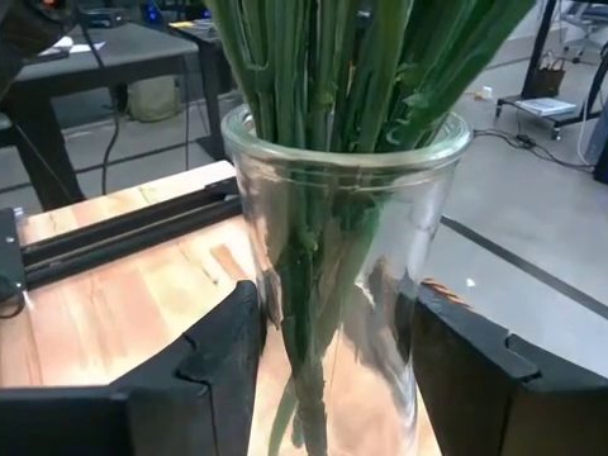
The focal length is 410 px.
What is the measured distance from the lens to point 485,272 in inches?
69.27

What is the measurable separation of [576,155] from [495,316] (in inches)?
66.68

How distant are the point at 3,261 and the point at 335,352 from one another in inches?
21.48

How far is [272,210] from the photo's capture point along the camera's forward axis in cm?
7.7

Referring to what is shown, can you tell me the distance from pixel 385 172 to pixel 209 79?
254.6cm

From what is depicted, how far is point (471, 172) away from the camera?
2481 millimetres

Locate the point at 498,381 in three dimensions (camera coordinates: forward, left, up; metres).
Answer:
(0.062, -0.030, -0.023)

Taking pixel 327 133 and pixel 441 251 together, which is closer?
pixel 327 133

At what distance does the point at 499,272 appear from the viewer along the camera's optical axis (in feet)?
5.766

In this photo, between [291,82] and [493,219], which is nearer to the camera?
[291,82]

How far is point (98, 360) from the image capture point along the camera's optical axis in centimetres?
39.8

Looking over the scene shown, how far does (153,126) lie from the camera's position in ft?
10.505

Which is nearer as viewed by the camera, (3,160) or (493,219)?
(493,219)

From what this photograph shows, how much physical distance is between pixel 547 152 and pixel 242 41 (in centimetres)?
309.8

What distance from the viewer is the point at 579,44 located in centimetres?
375.1

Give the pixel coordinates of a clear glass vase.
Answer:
[350, 217]

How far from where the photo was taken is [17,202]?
2329 mm

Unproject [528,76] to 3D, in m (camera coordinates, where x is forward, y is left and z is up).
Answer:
(3.076, -1.701, 1.147)
